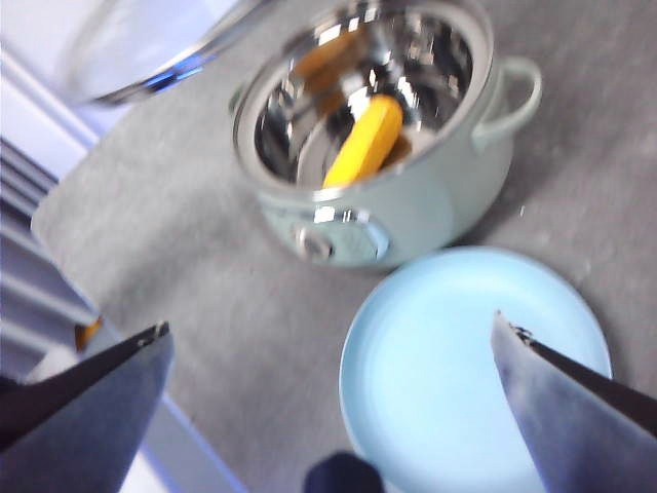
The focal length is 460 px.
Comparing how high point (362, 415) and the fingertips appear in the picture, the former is lower.
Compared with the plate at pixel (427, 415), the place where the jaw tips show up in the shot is higher.
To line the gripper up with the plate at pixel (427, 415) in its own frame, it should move 7.1 cm right and 18.2 cm down.
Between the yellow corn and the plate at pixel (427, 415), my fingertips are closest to the plate.
